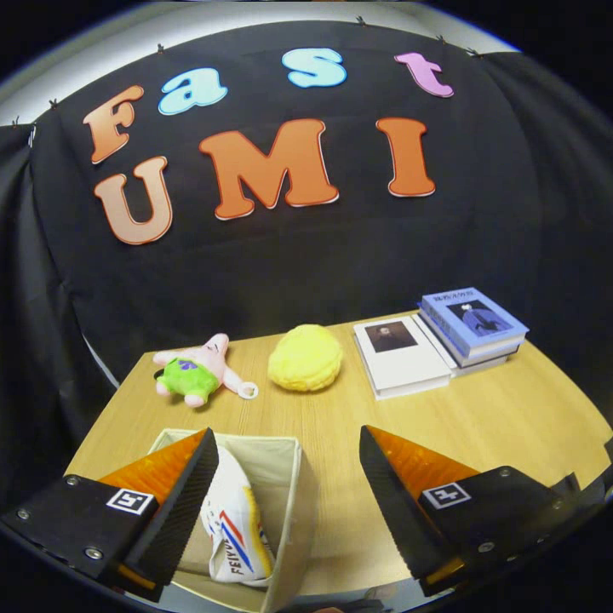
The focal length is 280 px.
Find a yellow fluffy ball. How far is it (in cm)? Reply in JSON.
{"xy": [305, 357], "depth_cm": 52.7}
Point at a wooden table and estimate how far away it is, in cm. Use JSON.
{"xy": [501, 417], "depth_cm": 35.2}
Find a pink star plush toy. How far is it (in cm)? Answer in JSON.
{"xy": [198, 369], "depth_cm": 56.5}
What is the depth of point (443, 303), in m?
0.594
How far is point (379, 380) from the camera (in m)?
0.495
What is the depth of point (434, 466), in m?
0.091
